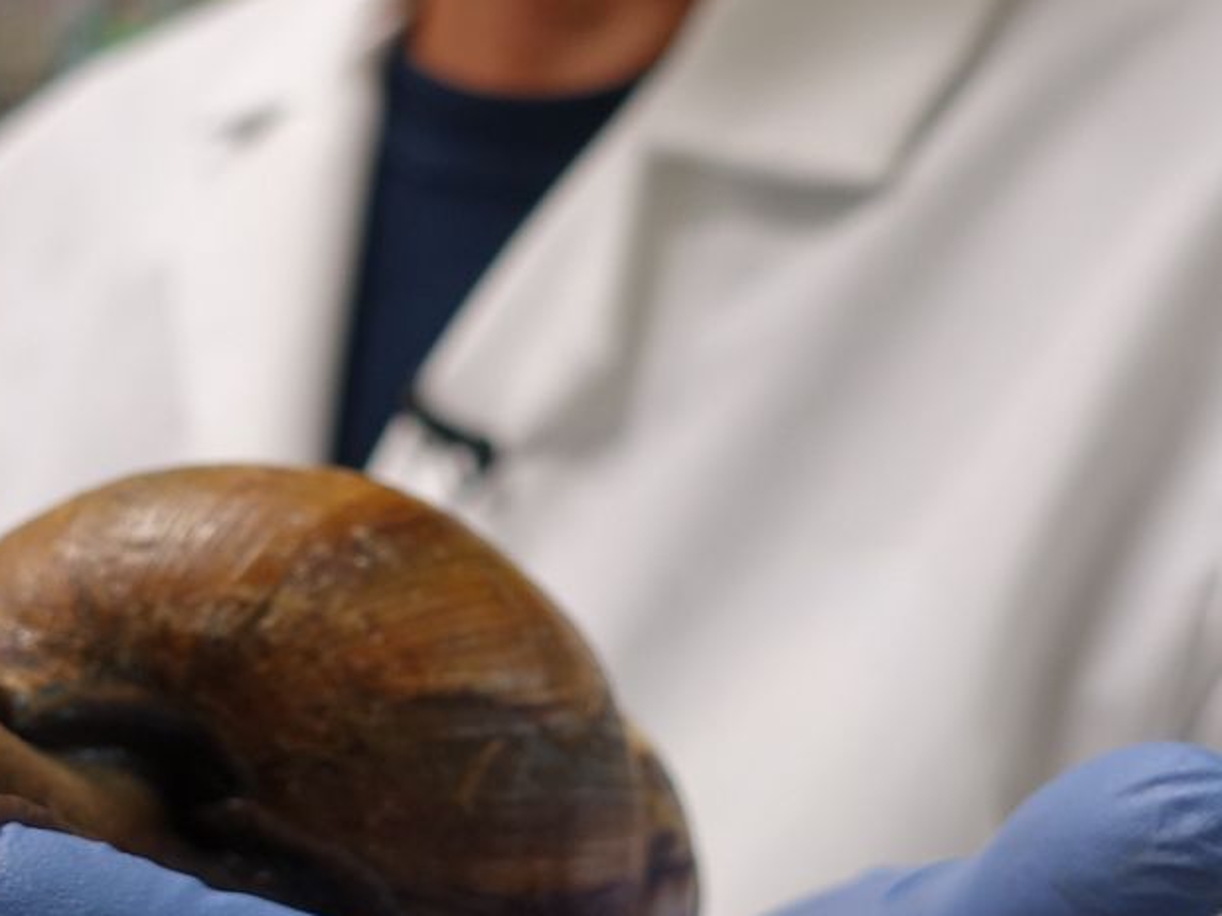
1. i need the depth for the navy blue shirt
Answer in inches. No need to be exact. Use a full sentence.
The camera's distance to the navy blue shirt comes out to 35 inches.
